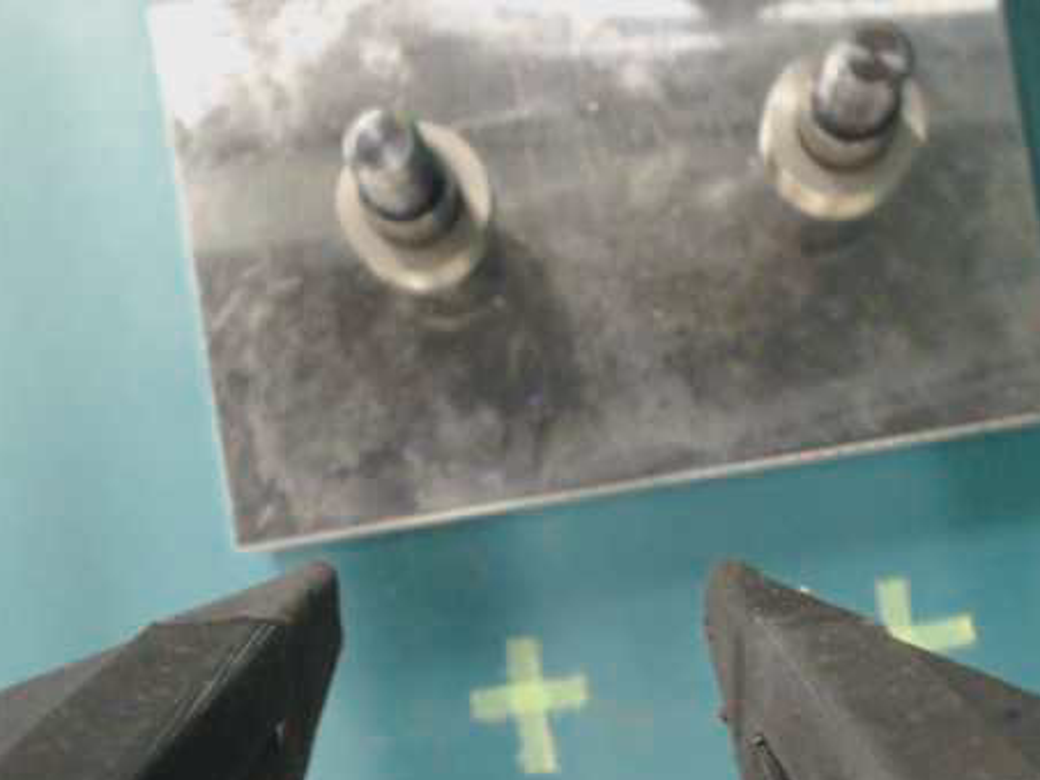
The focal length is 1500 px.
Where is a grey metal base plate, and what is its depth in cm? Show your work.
Location: (659, 327)
Opposite edges: (199, 278), (1025, 142)
Size in pixels = √((1025 - 199)² + (278 - 142)²) = 837 px
Physical size ≈ 14.6 cm
Depth = focal length × physical size / size in pixels = 1500 × 14.6 / 837 = 26.2 cm
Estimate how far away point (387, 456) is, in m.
0.264
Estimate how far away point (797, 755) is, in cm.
11.7
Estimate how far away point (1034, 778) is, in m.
0.093
